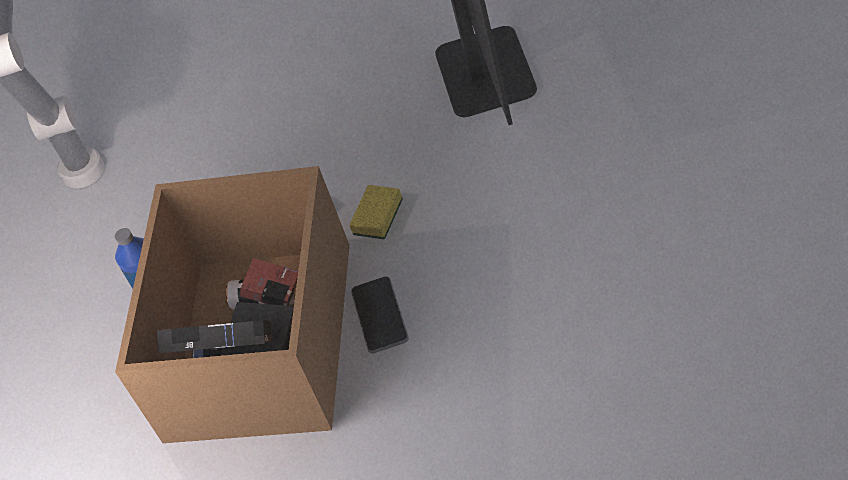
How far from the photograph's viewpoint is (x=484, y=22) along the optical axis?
7.669 feet

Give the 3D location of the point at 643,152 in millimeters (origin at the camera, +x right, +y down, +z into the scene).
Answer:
(406, -162, 2594)

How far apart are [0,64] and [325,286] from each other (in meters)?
0.694

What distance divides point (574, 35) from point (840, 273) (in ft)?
2.580

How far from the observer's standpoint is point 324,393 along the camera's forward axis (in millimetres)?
2322

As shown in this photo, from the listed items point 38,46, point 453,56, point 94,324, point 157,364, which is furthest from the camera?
point 38,46

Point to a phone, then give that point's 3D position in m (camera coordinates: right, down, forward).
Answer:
(379, 315), at (-0.078, 0.133, 2.469)

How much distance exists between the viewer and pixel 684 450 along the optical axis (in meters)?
2.185

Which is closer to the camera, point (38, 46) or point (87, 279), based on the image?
point (87, 279)

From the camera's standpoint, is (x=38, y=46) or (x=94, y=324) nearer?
(x=94, y=324)

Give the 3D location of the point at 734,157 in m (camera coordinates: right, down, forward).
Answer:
(0.563, -0.149, 2.541)

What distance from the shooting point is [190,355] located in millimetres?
2507

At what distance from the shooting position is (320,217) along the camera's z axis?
94.91 inches

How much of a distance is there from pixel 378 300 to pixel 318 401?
0.906 feet

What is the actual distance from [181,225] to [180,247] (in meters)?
0.042

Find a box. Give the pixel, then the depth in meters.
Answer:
[269,283], 2.453 meters

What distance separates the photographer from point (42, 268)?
2725 millimetres

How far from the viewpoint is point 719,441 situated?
2.182 m

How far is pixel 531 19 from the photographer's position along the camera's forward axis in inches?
113.71
